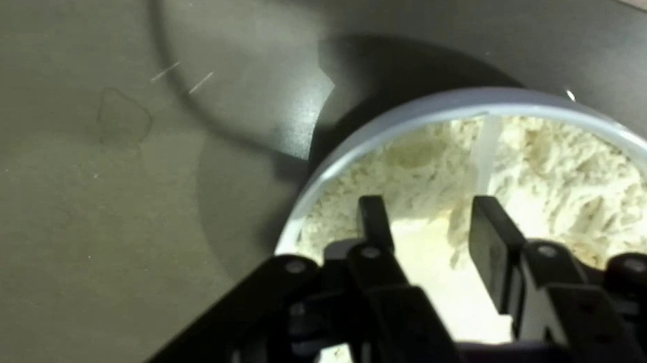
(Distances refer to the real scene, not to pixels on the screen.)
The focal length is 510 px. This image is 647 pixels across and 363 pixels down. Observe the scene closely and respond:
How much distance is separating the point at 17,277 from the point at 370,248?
0.813ft

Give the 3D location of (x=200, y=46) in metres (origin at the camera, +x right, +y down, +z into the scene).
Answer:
(-0.054, -0.060, 0.228)

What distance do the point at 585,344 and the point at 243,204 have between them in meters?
0.195

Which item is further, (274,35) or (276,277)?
(274,35)

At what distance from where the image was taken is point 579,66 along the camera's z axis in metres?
0.217

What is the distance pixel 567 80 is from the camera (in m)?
0.220

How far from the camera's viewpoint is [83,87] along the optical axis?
0.793 ft

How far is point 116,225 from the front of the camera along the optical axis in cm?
27.2

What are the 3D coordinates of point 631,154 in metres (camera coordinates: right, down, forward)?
(0.102, -0.009, 0.168)

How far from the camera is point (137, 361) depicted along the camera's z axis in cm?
31.3

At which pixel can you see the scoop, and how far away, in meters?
(485, 152), 0.173 meters

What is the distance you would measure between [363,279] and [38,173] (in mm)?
213

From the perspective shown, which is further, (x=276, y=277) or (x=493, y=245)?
(x=493, y=245)

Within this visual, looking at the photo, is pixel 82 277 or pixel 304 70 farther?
pixel 82 277

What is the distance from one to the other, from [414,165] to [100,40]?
0.499 feet

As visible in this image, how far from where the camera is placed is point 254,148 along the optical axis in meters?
0.247

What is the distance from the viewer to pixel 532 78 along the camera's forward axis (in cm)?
22.1

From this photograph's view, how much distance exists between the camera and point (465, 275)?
18.9 cm
